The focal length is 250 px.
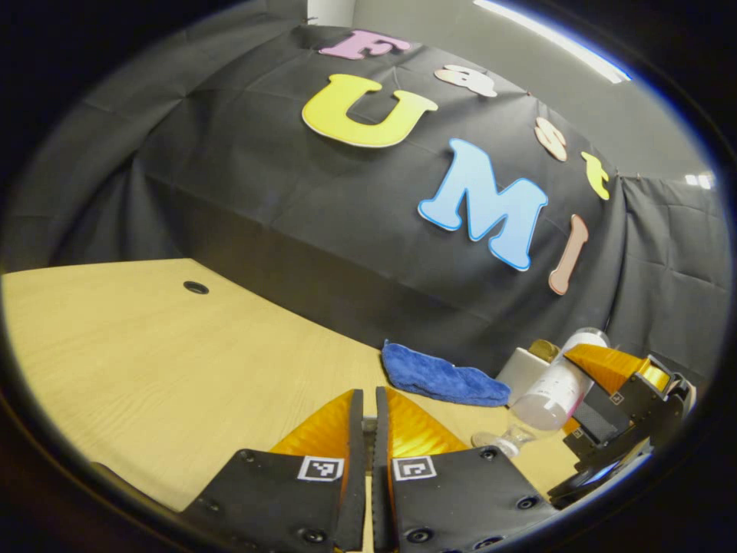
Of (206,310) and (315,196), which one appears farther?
(315,196)

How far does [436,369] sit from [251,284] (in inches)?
17.69

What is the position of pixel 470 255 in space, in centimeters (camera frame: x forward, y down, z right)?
(50.7, -5.4, 22.6)

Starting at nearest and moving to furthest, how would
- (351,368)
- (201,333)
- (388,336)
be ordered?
(201,333) → (351,368) → (388,336)

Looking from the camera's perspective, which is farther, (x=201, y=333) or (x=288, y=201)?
(x=288, y=201)

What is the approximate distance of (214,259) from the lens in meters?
0.50

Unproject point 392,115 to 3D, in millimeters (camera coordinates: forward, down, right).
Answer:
(462, -432, 58)

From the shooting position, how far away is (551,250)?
506mm

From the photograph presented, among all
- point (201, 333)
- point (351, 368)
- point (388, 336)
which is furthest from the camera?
point (388, 336)

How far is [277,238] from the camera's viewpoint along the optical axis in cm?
49.8

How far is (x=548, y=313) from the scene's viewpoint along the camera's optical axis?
0.52 meters

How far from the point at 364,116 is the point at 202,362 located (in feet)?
2.06

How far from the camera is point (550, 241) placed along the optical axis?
0.51m

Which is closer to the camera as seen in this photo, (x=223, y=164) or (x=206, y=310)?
(x=206, y=310)

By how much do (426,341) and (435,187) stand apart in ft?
1.27

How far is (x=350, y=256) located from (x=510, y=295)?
1.275 ft

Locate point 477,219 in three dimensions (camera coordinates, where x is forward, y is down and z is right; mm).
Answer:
(491, -145, 239)

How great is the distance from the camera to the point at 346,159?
48.4 centimetres

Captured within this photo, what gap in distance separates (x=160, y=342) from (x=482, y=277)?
1.948 ft

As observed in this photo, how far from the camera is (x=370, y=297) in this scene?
0.51m

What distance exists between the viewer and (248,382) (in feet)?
0.74

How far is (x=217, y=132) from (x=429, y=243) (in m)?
0.64

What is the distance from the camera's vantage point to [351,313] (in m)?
0.52
